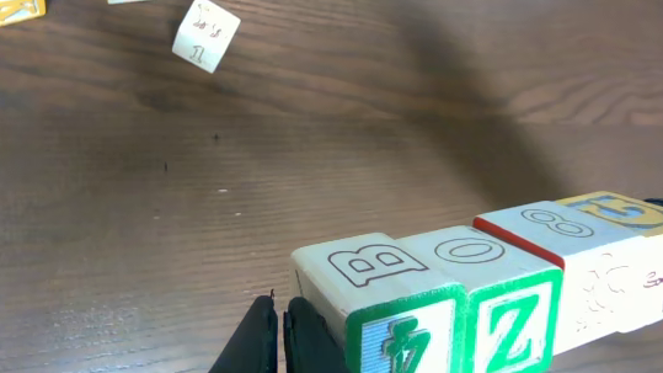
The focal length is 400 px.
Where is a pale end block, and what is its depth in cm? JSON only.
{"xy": [388, 303], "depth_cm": 7.8}
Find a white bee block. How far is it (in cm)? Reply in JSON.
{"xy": [210, 24], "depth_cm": 24.3}
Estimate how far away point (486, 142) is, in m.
0.371
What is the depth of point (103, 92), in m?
0.238
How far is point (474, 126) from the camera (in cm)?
36.8
